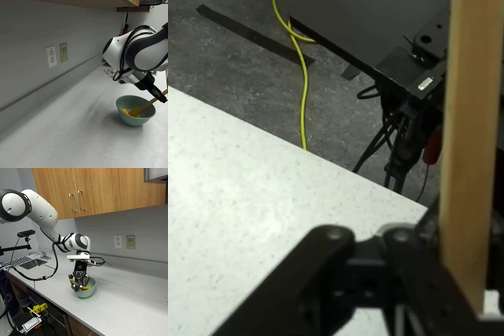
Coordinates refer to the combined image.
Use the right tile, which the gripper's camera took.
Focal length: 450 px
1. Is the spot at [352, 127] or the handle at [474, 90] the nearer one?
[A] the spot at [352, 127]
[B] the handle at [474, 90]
[B]
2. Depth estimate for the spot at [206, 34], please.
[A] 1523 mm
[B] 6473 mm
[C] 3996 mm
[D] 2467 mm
[A]
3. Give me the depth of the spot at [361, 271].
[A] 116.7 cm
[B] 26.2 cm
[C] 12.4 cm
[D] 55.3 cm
[C]
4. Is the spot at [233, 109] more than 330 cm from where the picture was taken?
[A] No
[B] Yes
[A]
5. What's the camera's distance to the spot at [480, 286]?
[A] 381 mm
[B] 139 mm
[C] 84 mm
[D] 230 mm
[B]
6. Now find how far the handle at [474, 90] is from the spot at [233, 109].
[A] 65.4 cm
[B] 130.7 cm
[B]
